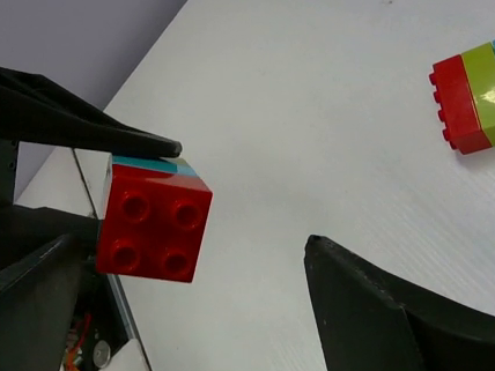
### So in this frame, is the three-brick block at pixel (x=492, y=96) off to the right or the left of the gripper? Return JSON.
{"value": "right"}

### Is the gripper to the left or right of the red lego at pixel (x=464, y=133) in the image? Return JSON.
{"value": "left"}

